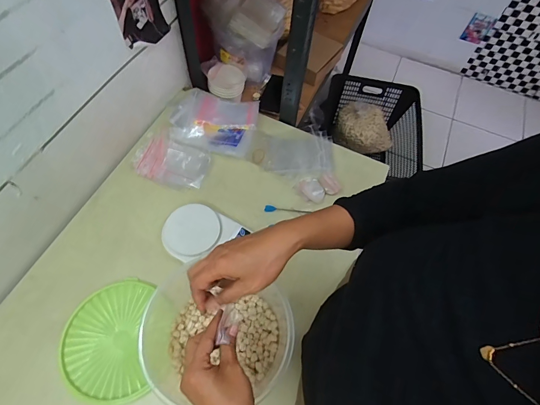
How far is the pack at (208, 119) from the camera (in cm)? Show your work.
Edges: (170, 114), (254, 133)
True size ~ 21.7 cm
Apparent size = sqrt((254 - 170)**2 + (133 - 114)**2) = 86 px
Focal length ~ 320 px
Depth = focal length * true size / apparent size = 320 * 21.7 / 86 = 80.7 cm
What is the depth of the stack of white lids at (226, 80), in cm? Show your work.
Edges: (207, 80), (245, 80)
True size ~ 10.9 cm
Apparent size = 245 - 207 = 38 px
Depth = focal length * true size / apparent size = 320 * 10.9 / 38 = 91.8 cm
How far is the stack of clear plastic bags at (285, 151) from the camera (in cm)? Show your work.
Edges: (247, 152), (333, 160)
True size ~ 21.5 cm
Apparent size = sqrt((333 - 247)**2 + (160 - 152)**2) = 86 px
Depth = focal length * true size / apparent size = 320 * 21.5 / 86 = 80.0 cm
